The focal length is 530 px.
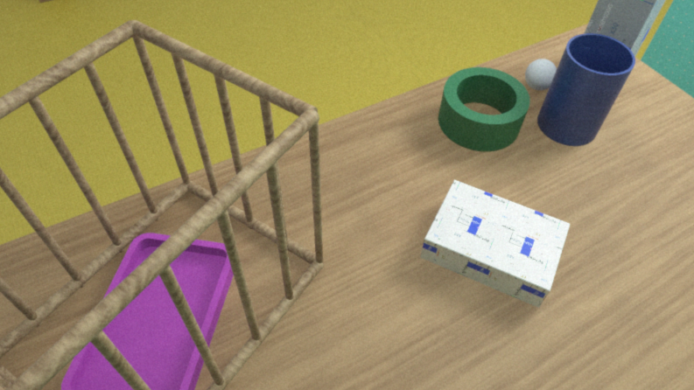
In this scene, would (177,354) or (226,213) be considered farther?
(177,354)

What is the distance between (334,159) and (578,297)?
317 millimetres

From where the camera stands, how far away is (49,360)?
0.269 m

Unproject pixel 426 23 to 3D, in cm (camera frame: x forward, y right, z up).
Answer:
(244.2, 36.7, 79.2)

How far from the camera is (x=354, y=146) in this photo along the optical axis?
2.200ft

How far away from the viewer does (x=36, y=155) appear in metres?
1.889

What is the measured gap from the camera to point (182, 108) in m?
2.051

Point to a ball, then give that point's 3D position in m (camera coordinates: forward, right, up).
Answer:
(540, 74), at (0.714, 0.263, 0.163)

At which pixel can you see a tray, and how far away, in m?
(154, 334), 0.508 m

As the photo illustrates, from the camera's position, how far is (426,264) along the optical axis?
56.4 centimetres

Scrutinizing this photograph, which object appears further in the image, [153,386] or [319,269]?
[319,269]

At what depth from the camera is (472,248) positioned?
0.534m

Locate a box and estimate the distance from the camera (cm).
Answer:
[496,242], 53.9 cm

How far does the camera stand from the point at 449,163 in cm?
65.5

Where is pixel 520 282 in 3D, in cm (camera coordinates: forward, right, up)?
(51.8, 17.1, -8.7)

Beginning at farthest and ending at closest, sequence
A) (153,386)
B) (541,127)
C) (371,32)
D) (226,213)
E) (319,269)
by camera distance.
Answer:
1. (371,32)
2. (541,127)
3. (319,269)
4. (153,386)
5. (226,213)

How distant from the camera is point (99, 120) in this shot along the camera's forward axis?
2.003 metres

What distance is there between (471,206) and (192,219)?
1.091 ft

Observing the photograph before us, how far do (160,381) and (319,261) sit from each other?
0.183 meters

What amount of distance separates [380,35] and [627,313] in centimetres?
202.8
